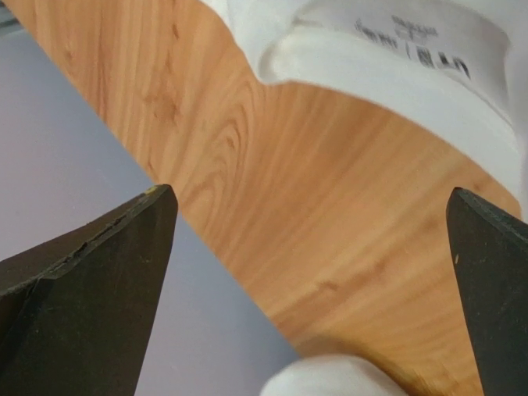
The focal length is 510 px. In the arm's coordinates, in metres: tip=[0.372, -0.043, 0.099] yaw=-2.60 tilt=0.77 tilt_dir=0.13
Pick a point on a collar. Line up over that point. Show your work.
Collar: pixel (394, 75)
Spot straight below the gripper: (455, 98)
Gap right in the picture ≈ -0.029 m
Gap up in the picture ≈ 0.001 m
Picture right, in the arm's axes = (cos(yaw), sin(yaw)) = (cos(-2.60), sin(-2.60)) = (-0.857, -0.516)
Picture up, in the arm's axes = (-sin(yaw), cos(yaw)) = (0.516, -0.857)
Move = gap right × picture right + gap up × picture up = -0.029 × (-0.857, -0.516) + 0.001 × (0.516, -0.857) = (0.025, 0.014) m
Goal = tip + move = (0.372, -0.043) + (0.025, 0.014) = (0.397, -0.029) m
Length of the move = √(0.025² + 0.014²) = 0.029 m
Already lined up (within 0.02 m)? 0.029 ≥ 0.02, so no
